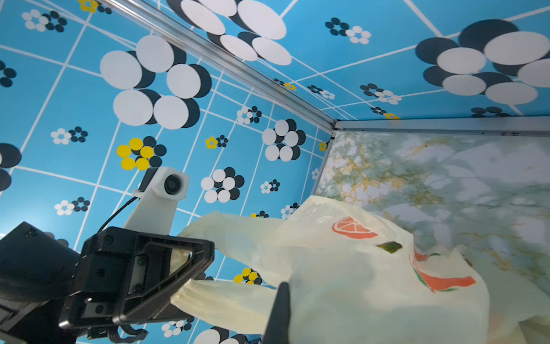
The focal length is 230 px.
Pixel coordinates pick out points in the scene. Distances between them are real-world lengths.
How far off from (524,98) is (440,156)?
0.134 meters

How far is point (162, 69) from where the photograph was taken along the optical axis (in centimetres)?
56.8

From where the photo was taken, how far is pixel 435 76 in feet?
1.141

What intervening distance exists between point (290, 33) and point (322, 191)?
406mm

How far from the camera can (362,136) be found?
1.944ft

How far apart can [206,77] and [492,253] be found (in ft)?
2.172

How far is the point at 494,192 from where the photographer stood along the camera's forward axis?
322 millimetres

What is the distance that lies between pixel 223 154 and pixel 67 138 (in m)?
0.336

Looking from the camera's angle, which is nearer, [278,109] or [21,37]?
[21,37]

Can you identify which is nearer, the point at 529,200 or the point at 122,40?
the point at 529,200

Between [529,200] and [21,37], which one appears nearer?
[529,200]

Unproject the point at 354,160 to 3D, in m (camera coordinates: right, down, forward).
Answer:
(0.211, -0.029, 0.590)

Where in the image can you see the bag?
(368, 301)

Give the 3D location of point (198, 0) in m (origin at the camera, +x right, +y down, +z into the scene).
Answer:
(-0.139, -0.297, 0.421)

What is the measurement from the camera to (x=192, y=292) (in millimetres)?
194

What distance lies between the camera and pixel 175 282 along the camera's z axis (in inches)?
7.53

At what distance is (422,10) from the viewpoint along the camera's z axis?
25.2 centimetres

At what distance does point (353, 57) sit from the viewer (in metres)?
0.392
